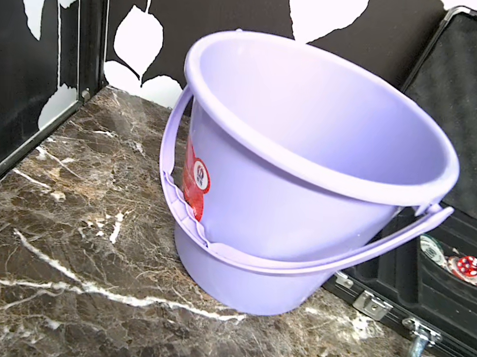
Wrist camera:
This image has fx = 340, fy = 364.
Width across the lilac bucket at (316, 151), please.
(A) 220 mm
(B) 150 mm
A
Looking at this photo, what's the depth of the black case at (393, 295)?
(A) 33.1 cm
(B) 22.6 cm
A
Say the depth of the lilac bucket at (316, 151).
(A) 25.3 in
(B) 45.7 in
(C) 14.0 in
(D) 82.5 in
C
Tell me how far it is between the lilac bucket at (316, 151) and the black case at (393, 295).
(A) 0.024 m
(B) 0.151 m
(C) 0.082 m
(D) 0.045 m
B
